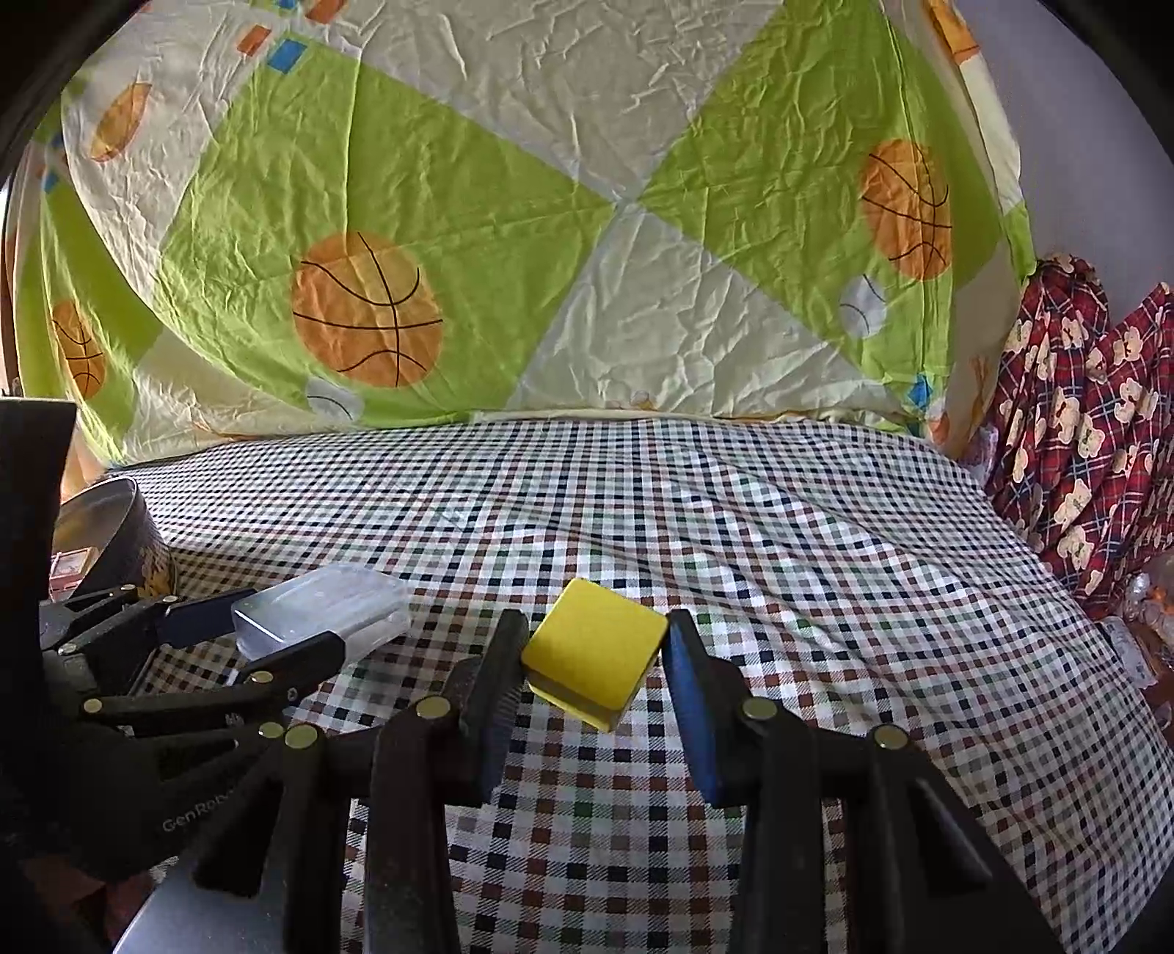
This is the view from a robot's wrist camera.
### I'd like to know the width of the yellow foam block at (588, 657).
Best guess: 0.029 meters.

### Is the yellow foam block at (588, 657) nearer to the camera than the checked cloth at (841, 561), or the other way round?
the yellow foam block

### What's the camera's distance to the basketball-print sheet at (287, 216)?
I'd say 0.279 meters.

